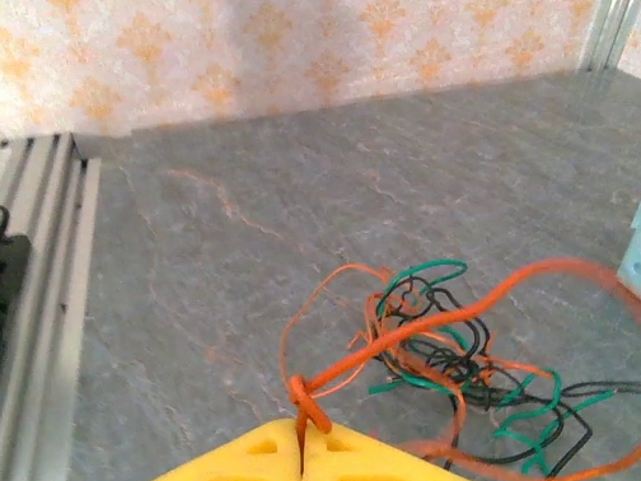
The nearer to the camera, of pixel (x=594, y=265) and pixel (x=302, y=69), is pixel (x=594, y=265).
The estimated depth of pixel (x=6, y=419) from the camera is 29 cm.
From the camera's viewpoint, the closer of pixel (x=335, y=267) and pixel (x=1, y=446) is pixel (x=1, y=446).
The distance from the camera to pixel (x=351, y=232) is 43 cm.
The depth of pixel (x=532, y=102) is 63 cm.
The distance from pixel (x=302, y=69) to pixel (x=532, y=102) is 29 cm.
